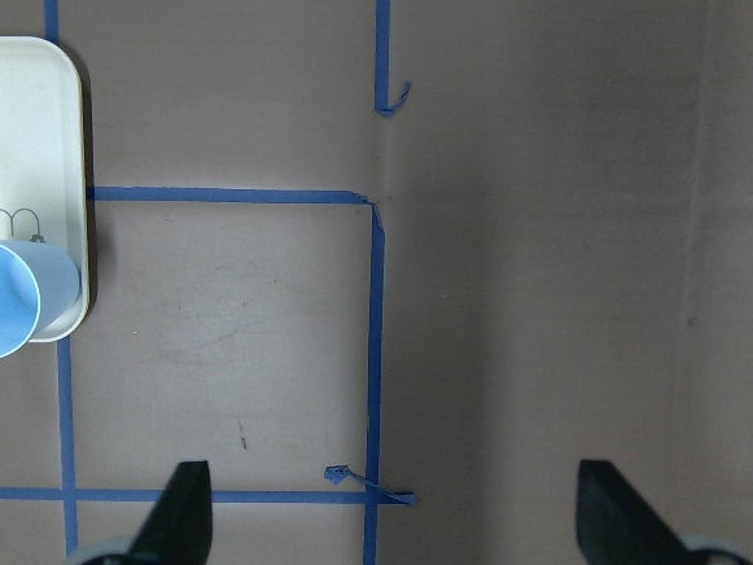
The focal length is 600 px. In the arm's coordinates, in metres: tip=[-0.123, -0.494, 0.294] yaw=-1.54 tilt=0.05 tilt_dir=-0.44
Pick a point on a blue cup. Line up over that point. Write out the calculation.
Blue cup: at (0, 289)
Going straight down, the gripper lands at: (364, 302)
Gap right in the picture ~ -0.269 m
Gap up in the picture ~ 0.019 m
Picture right, in the arm's axes = (cos(yaw), sin(yaw)) = (cos(-1.54), sin(-1.54)) = (0.031, -1.000)
Picture up, in the arm's axes = (-sin(yaw), cos(yaw)) = (1.000, 0.031)
Move = gap right * picture right + gap up * picture up = -0.269 * (0.031, -1.000) + 0.019 * (1.000, 0.031) = (0.011, 0.270) m
New position = tip + move = (-0.123, -0.494) + (0.011, 0.270) = (-0.112, -0.224) m
Length of the move = sqrt(0.011**2 + 0.270**2) = 0.270 m
Lined up to begin with (within 0.02 m)? 0.270 >= 0.02, so no
